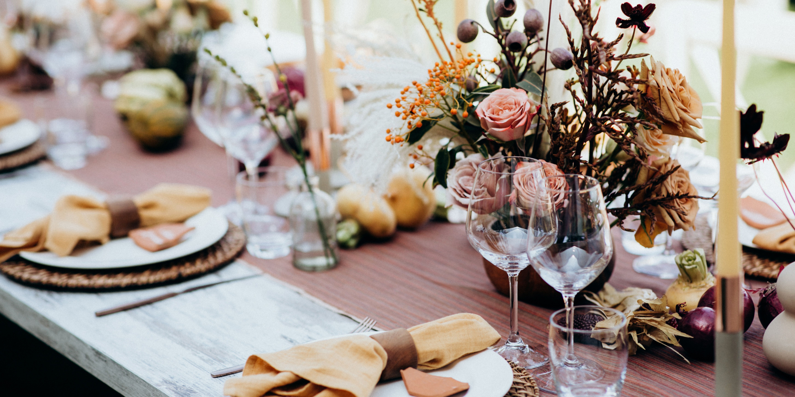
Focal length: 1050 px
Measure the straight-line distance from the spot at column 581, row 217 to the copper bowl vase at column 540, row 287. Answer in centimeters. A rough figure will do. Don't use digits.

twenty-one centimetres

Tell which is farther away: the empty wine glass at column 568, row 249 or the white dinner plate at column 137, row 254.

the white dinner plate

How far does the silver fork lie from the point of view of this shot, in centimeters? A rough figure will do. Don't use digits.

one hundred nine centimetres

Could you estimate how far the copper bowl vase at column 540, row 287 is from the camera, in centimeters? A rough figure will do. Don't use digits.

one hundred twenty centimetres

